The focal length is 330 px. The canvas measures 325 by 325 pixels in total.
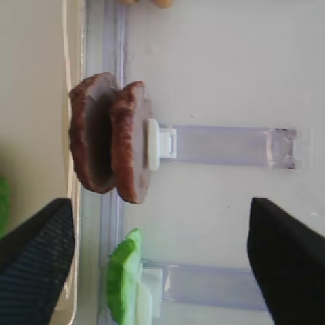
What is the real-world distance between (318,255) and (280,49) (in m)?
0.239

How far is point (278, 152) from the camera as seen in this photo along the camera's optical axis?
0.285 metres

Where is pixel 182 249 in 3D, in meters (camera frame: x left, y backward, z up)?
(-0.018, -0.301, -0.078)

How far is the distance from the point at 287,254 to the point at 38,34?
0.293 metres

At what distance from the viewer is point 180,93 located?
29.1 cm

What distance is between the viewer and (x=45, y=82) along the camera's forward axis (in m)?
0.304

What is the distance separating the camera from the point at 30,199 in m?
0.314

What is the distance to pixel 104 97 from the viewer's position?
234mm

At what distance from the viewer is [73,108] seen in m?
0.211

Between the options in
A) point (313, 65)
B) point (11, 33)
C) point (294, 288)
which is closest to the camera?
point (294, 288)

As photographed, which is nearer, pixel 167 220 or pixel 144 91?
pixel 144 91

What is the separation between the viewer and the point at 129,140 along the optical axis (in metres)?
0.204

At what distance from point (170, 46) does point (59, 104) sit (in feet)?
0.375

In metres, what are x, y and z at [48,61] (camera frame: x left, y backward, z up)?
(0.105, -0.302, 0.092)

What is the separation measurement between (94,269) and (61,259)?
0.215 meters

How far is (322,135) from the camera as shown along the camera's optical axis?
280 mm

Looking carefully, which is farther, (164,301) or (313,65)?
(164,301)
